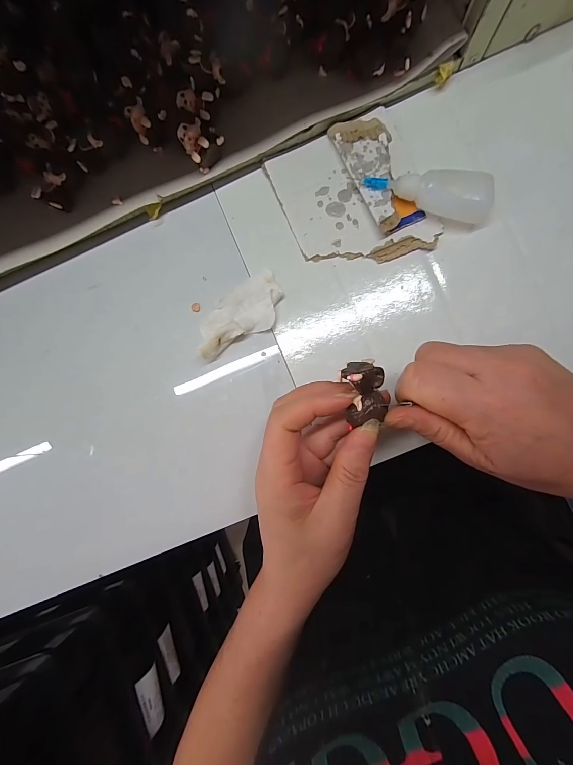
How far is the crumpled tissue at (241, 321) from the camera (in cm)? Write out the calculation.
Opposite edges: (201, 335), (282, 292)
True span ≈ 7.0 cm
Apparent span = √((282 − 201)² + (335 − 292)²) = 92 px
Focal length ≈ 330 px
Depth = focal length × true span ÷ apparent span = 330 × 7.0 ÷ 92 = 25.1 cm
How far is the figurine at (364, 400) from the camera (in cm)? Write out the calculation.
Opposite edges: (361, 360), (361, 426)
True span ≈ 3.7 cm
Apparent span = 426 − 360 = 66 px
Depth = focal length × true span ÷ apparent span = 330 × 3.7 ÷ 66 = 18.5 cm
